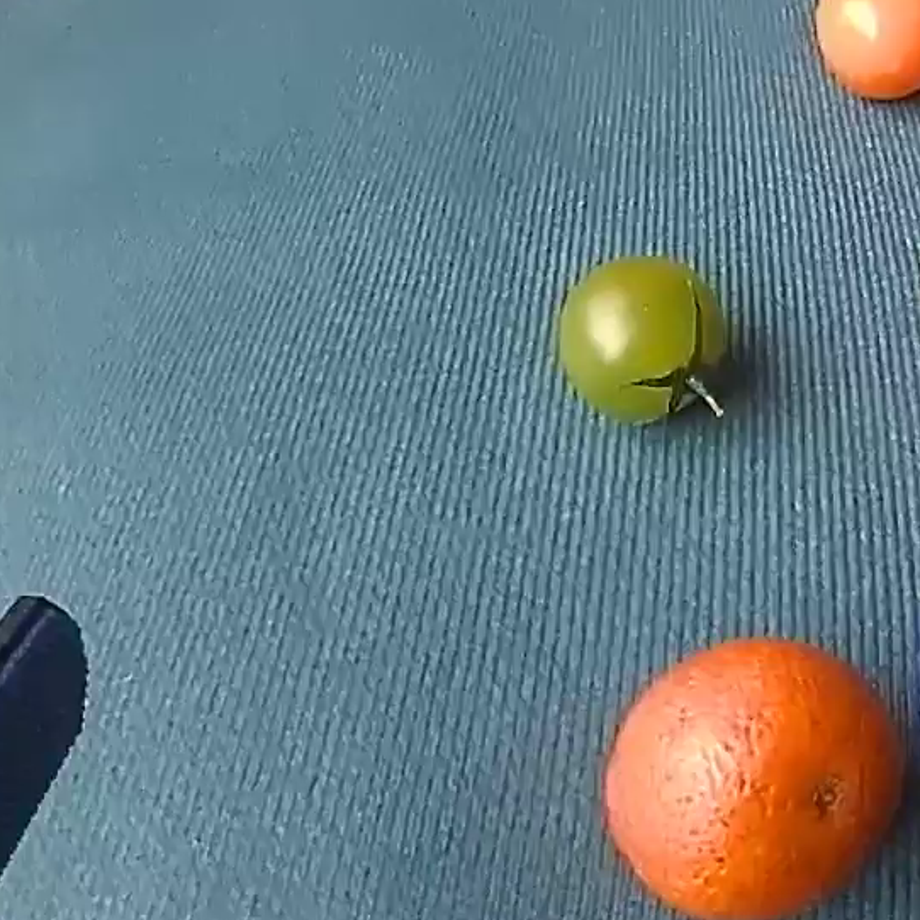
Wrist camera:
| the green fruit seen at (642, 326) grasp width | 2.9 centimeters |
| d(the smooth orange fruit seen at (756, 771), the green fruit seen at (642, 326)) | 8.3 centimeters |
